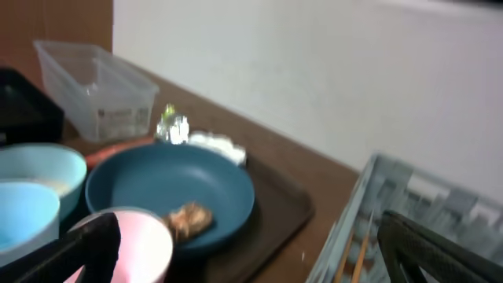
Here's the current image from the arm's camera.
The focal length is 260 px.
Q1. Which way is the foil wrapper near x=171, y=130 from the fingertips, left or right, and how far in centimetres?
A1. Left by 14.9 centimeters.

Q2. Does the brown tray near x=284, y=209 lie closer than 59 centimeters to the tips of the claw? Yes or no?
A2. Yes.

Q3. What distance is the bowl near x=28, y=199 from the robot's fingertips in centimetres?
A3. 24.6 centimeters.

Q4. Please estimate how far the dark blue dish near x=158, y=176 lies ahead of the gripper tips along its pointing axis. [centimetres]
A4. 25.9 centimeters.

